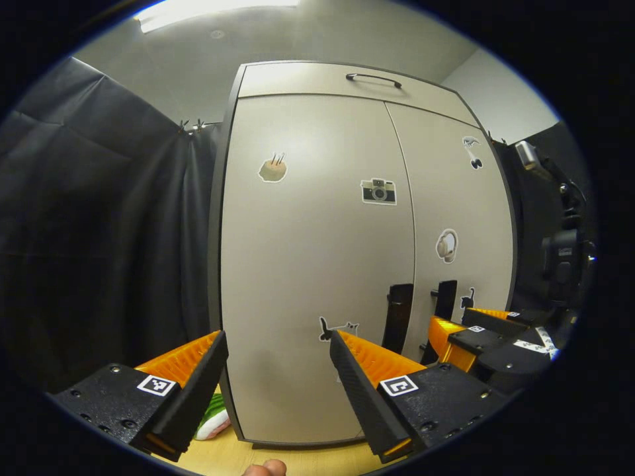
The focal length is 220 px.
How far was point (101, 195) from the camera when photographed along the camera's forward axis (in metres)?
0.38

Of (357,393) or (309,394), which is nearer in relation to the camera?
(357,393)

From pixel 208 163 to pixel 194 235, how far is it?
389 mm

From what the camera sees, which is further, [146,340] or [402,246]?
[146,340]

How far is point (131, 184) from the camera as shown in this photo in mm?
507

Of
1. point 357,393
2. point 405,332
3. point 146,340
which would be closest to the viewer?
point 357,393

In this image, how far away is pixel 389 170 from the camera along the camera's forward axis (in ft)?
0.87

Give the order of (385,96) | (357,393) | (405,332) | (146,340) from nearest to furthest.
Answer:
(357,393) → (405,332) → (385,96) → (146,340)

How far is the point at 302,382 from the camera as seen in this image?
0.761ft

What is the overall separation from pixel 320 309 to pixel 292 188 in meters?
0.17

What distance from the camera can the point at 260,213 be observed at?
9.62 inches

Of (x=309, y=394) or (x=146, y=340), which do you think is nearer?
(x=309, y=394)

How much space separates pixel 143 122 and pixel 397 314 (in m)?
1.04

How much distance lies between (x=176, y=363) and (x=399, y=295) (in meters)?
0.22

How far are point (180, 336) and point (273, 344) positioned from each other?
0.67 m

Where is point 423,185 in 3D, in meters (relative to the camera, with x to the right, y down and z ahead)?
(0.153, -0.083, 0.267)

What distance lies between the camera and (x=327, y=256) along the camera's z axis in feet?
0.81

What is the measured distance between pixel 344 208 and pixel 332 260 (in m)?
0.07

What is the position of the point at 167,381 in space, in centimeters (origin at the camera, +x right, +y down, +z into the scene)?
(-6.3, 7.4, 5.5)

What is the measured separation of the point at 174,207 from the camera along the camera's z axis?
2.288 feet

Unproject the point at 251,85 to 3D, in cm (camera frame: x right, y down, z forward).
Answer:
(-9.6, -30.1, 26.2)

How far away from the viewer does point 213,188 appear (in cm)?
23.8

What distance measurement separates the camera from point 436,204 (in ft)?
0.87
